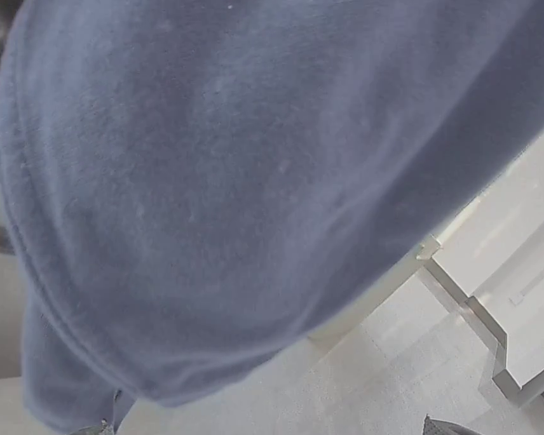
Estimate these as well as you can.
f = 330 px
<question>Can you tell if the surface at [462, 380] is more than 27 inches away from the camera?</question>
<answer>Yep</answer>
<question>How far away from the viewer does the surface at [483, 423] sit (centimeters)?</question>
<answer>It's 97.3 centimeters away.</answer>
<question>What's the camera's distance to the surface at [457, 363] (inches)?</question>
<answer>Roughly 50.2 inches.</answer>
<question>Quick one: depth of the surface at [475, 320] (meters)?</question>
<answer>Roughly 2.177 meters from the viewpoint.</answer>
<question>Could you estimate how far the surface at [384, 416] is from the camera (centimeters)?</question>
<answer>69.9 centimeters or so.</answer>
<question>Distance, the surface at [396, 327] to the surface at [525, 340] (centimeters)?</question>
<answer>Roughly 120.8 centimeters in a straight line.</answer>
